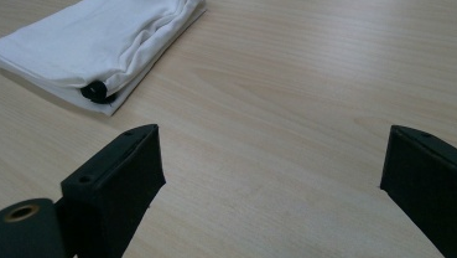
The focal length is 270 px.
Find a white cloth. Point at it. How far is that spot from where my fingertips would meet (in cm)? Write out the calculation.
Where the fingertips would meet: at (268, 140), depth ≈ 11.2 cm
White cloth: at (100, 41), depth ≈ 26.3 cm
Ahead = object depth - fingertip depth = 26.3 - 11.2 = 15.1 cm
Right of the fingertips ≈ -15.2 cm
Down from the fingertips ≈ -8.5 cm
Total distance = √(ahead² + right² + down²) = √(15.1² + (-15.2)² + (-8.5)²) = 23.0 cm
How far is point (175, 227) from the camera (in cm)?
16.3
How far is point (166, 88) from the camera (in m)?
0.24
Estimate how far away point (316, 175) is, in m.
0.17
